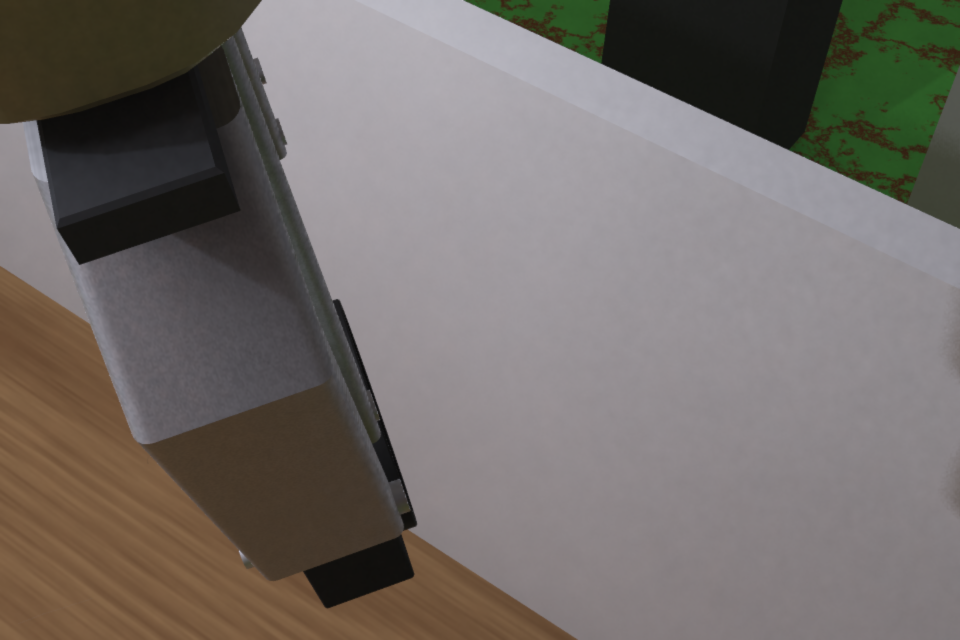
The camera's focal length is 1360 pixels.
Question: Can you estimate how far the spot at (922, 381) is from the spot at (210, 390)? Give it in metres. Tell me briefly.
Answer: roughly 0.268 m

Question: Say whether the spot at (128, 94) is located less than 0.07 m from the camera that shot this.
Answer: no

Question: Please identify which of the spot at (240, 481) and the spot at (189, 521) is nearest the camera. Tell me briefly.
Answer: The nearer one is the spot at (240, 481).

